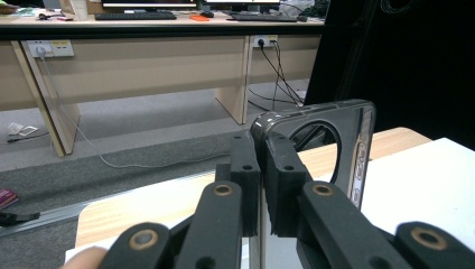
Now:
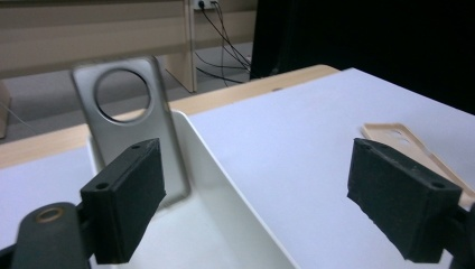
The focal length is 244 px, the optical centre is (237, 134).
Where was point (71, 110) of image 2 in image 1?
[128, 132]
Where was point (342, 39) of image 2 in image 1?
[411, 89]
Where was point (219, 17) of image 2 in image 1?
[276, 54]
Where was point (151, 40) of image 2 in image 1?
[209, 74]
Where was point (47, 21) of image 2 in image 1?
[123, 55]
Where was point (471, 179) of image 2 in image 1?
out of view
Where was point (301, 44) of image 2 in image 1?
[362, 88]
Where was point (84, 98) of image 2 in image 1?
hidden
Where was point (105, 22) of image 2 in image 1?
[171, 57]
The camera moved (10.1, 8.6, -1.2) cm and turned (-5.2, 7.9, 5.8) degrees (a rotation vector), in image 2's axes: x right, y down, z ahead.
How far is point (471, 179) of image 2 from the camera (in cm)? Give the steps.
In image 1: out of view, so can't triangulate
Estimated depth ≈ 34.3 cm
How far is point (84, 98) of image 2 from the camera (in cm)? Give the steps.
In image 1: hidden, so can't triangulate
Estimated depth ≈ 22.0 cm
